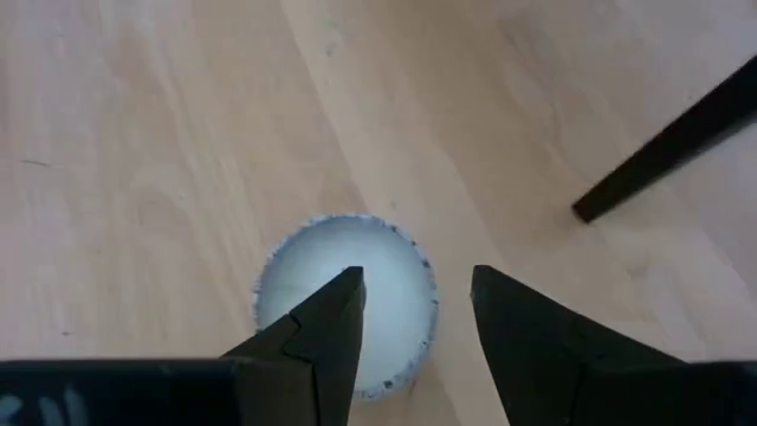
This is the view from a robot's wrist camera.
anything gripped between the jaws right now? No, the jaws are apart with nothing gripped between them.
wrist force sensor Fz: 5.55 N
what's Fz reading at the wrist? Fz at the wrist is reading 5.55 N.
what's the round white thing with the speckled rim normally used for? Holding food
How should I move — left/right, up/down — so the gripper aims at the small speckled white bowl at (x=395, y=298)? left: 0.5 cm and down: 1.5 cm
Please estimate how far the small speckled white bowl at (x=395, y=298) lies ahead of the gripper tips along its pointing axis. 1.3 cm
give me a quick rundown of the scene A white bowl with a speckled rim sits on a light wood surface, partly hidden by the left black gripper finger. A dark, straight bar-like object comes in from the right edge, and the rest of the surface is mostly clear.
